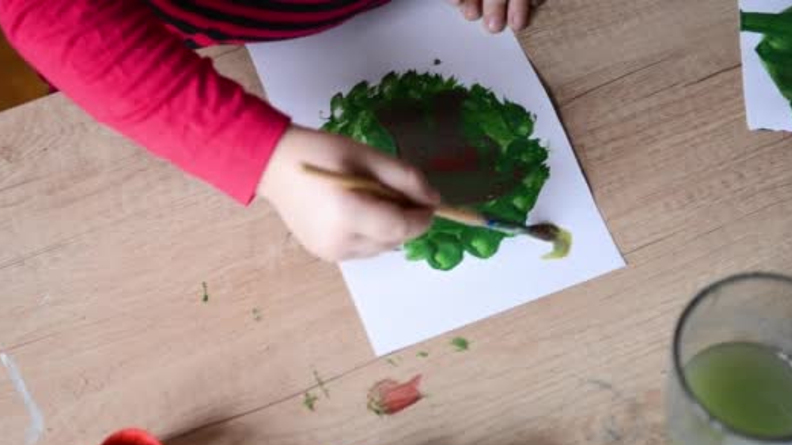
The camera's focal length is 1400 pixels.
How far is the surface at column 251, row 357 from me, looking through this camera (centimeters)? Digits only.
84.1
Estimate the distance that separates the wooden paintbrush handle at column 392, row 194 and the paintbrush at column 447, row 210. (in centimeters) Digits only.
3.4
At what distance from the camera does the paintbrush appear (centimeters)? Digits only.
82.0
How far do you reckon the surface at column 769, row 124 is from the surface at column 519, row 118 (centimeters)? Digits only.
16.2
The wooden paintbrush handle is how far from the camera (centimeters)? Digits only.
81.1
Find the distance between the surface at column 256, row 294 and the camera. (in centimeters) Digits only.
86.0
